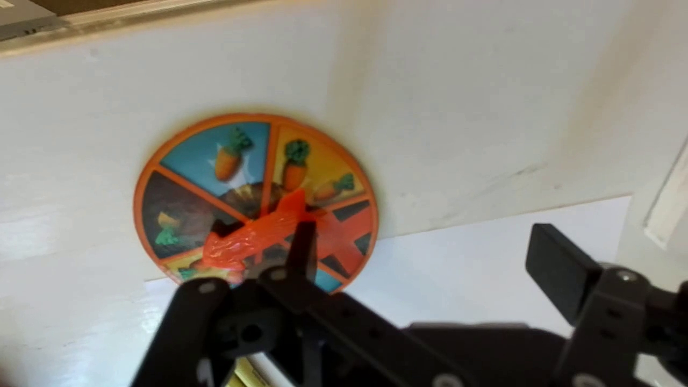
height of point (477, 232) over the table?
0.0 centimeters.
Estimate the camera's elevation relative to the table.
13.7 centimeters.
